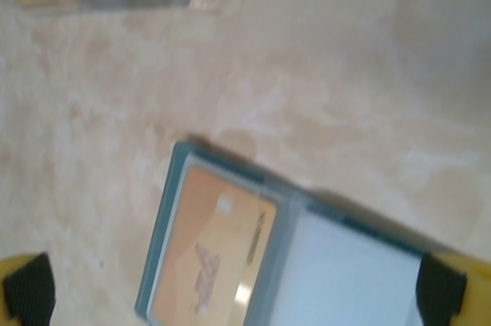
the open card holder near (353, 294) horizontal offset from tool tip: Right 46 mm.
